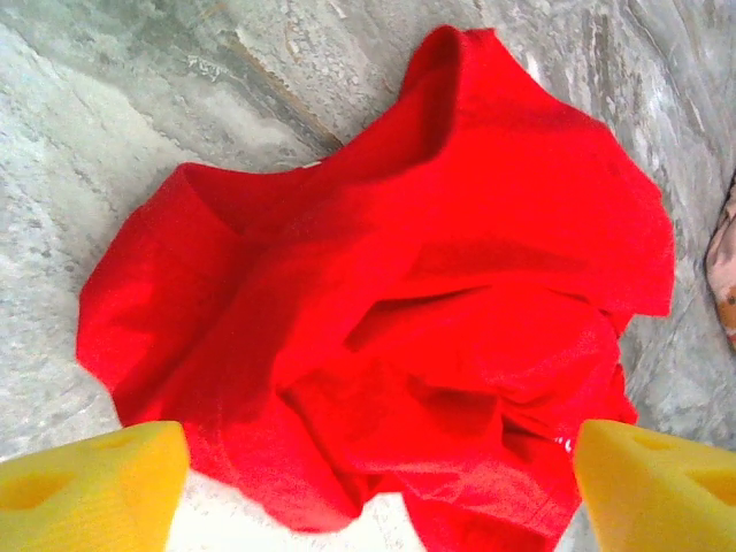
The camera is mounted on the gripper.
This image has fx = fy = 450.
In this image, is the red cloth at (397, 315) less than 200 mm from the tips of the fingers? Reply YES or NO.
YES
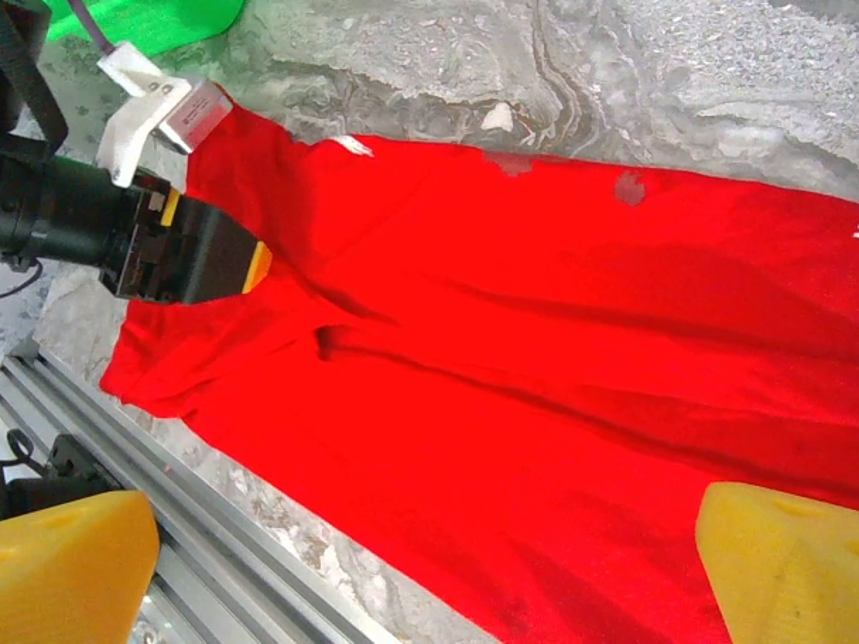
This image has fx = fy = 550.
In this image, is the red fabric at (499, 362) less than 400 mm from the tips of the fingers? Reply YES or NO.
YES
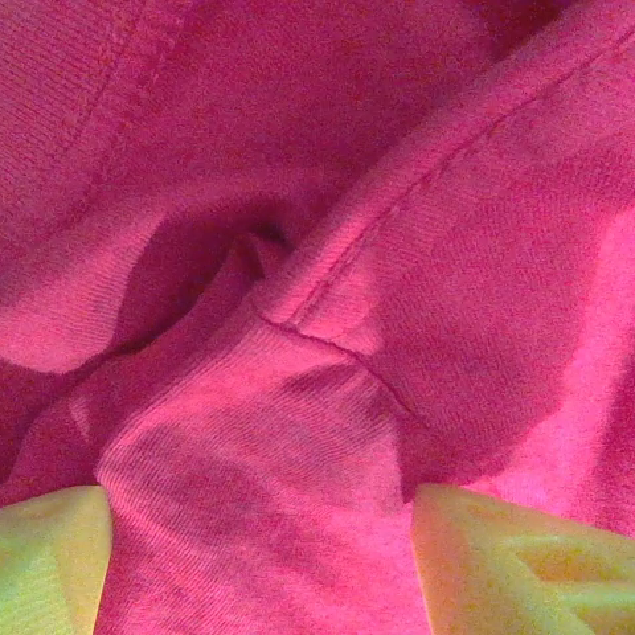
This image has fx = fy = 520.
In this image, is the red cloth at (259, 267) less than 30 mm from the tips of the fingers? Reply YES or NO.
NO
